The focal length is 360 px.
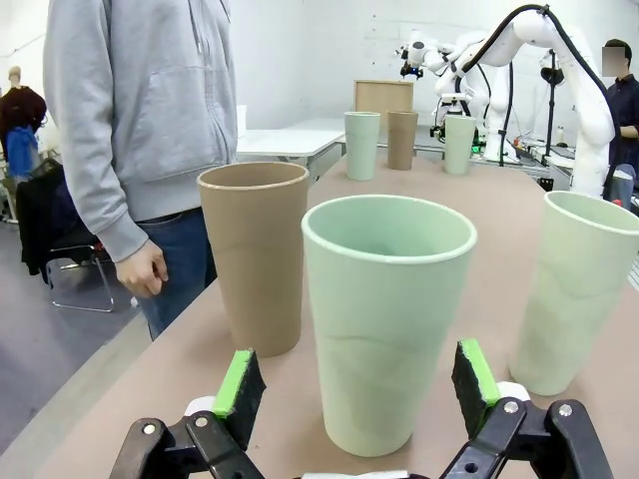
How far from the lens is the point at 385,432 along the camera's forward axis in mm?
201

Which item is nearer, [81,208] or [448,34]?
[81,208]

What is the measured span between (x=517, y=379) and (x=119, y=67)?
2.204 ft

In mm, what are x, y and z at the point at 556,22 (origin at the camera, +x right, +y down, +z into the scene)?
(554, -526, 602)

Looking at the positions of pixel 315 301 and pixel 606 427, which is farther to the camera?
pixel 606 427

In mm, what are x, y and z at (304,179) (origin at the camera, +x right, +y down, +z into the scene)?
(-12, -50, 264)

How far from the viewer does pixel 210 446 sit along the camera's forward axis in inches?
3.11

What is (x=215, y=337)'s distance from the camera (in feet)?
1.104

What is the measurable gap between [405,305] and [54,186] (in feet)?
7.164

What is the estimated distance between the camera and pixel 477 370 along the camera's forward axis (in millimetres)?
106

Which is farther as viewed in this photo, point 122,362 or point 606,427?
point 122,362

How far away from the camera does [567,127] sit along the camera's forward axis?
8.759 ft

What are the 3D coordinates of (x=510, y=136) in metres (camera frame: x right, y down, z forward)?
(1.540, -0.894, 2.570)

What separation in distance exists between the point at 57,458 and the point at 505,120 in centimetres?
227.2

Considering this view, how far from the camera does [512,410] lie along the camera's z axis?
0.081 m

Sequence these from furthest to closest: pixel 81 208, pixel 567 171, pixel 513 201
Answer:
pixel 567 171 → pixel 513 201 → pixel 81 208

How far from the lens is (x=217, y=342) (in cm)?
32.9

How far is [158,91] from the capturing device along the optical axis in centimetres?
52.6

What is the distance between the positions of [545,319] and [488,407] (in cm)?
18.7

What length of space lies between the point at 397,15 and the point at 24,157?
373.7cm

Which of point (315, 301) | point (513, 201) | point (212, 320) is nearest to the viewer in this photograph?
point (315, 301)

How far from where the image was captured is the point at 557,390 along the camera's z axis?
0.802 ft

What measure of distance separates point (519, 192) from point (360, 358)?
0.822 m
